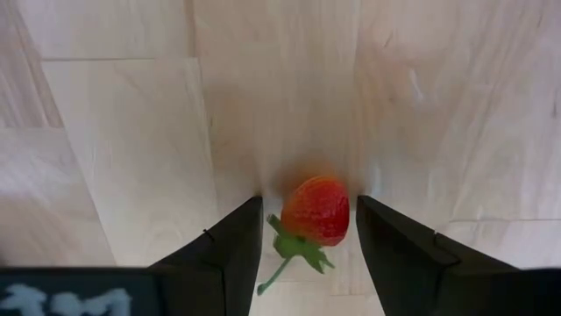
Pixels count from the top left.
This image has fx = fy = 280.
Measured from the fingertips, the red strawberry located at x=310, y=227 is 1.6 centimetres away.
